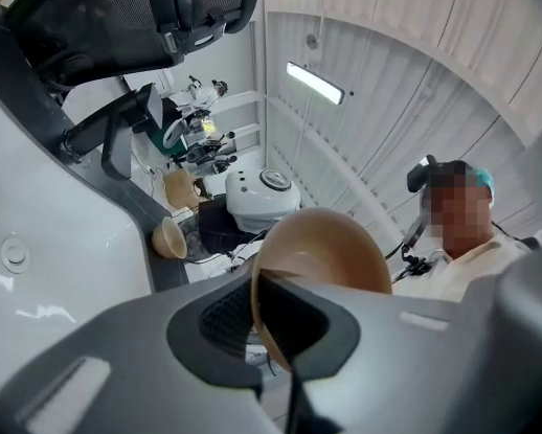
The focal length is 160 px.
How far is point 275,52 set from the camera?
83.22 inches

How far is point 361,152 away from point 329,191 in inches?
50.01

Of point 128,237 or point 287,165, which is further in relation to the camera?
point 287,165

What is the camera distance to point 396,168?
5.303 ft

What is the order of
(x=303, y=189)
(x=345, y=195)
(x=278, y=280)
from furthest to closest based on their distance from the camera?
(x=303, y=189) → (x=345, y=195) → (x=278, y=280)

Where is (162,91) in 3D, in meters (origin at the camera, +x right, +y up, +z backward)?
(-1.710, 1.960, -1.693)

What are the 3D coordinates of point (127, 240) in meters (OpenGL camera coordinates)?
(-0.293, -0.057, -0.255)

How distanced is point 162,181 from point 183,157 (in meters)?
0.96

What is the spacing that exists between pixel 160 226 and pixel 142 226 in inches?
1.93

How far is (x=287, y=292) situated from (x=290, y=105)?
361.6 centimetres

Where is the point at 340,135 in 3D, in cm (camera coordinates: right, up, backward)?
(110.2, 123.2, -215.6)

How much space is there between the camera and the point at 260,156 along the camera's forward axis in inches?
177.30

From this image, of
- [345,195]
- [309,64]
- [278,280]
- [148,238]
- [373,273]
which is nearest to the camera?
[278,280]

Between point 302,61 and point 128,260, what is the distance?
3.13 metres

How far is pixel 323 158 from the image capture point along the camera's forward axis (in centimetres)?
278.8

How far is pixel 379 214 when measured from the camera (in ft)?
6.73

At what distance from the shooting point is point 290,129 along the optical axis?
3160 mm

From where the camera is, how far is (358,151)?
2.02 metres

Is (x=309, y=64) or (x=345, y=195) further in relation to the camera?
(x=345, y=195)

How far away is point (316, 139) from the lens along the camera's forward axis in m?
2.53

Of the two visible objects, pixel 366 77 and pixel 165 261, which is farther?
pixel 366 77

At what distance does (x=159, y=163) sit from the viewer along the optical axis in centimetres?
242.3

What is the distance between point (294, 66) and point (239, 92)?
177.6cm
